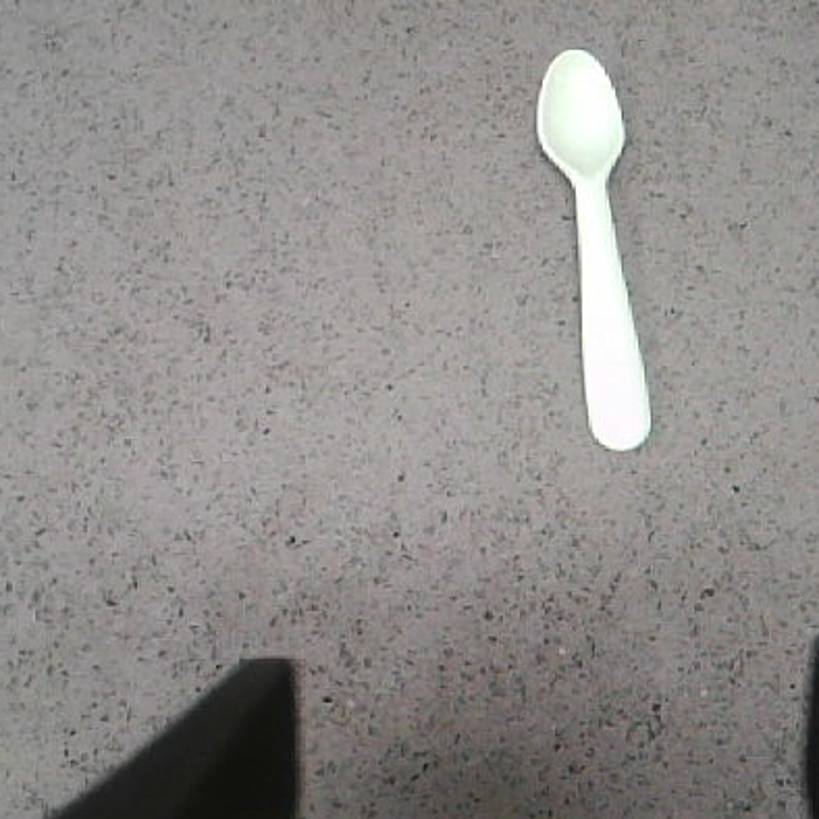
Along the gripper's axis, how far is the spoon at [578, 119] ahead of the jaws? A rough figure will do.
12 inches
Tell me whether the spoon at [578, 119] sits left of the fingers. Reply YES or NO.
NO
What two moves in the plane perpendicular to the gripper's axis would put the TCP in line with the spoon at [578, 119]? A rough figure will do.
1 inch to the right and 2 inches up
